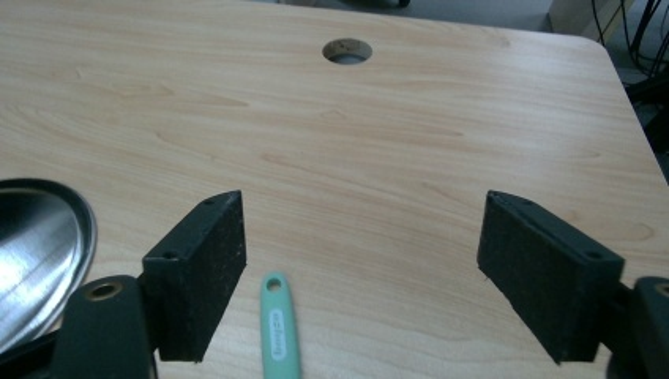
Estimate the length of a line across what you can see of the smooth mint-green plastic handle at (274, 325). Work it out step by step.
Actual size ≈ 1.6 cm
Edge pixels: (261, 327), (294, 324)
Size in pixels = sqrt((294 - 261)^2 + (327 - 324)^2) = 33 px
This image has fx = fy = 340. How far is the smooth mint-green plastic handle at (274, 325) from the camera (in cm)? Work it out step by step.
Depth = focal length * actual size / size in pixels = 340 * 1.6 / 33 = 16.5 cm
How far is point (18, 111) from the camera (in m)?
0.29
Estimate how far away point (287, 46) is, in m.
0.35
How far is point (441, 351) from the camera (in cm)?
16.8
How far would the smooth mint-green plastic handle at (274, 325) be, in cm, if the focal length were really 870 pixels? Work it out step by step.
Depth = focal length * actual size / size in pixels = 870 * 1.6 / 33 = 42.2 cm
